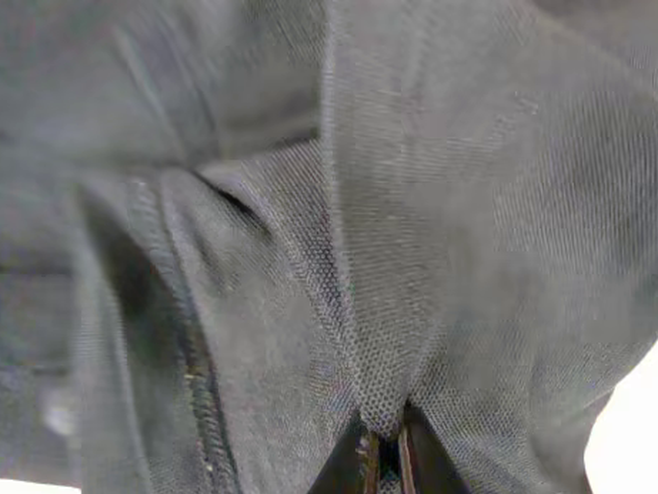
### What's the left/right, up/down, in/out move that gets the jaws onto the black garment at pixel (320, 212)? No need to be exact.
About 2cm to the left, 3cm up and 5cm forward.

